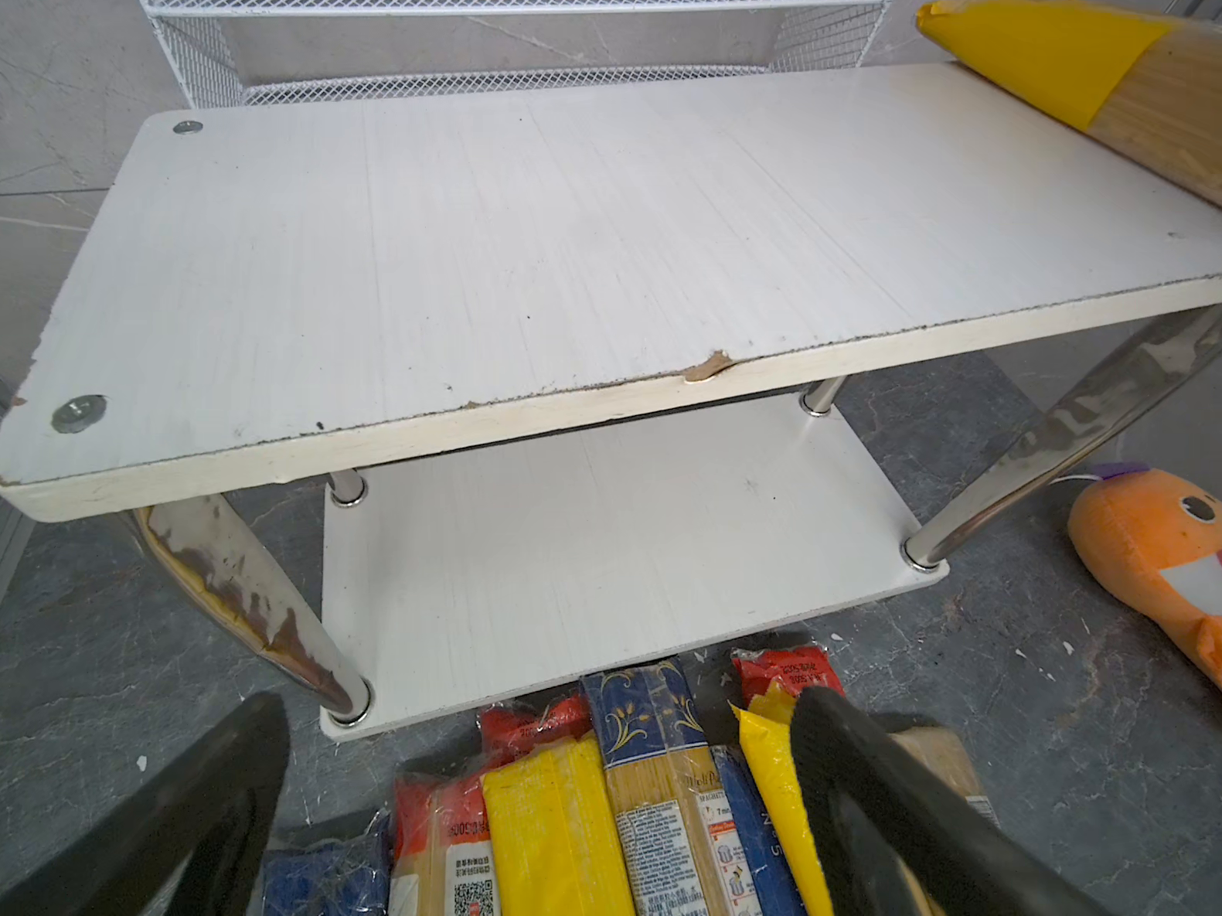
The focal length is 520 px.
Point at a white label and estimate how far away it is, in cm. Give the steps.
Pixel: (653, 833)
Opposite edges: (628, 871), (691, 857)
Size in the image = sqrt((691 - 628)**2 + (871 - 857)**2) = 65 px
True size ~ 3.8 cm
Distance from the camera = focal length * true size / size in the image = 520 * 3.8 / 65 = 30.4 cm
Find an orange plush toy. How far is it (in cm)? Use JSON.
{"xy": [1158, 537], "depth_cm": 43.1}
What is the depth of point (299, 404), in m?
0.139
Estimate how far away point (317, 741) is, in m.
0.395
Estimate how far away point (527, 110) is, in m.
0.254
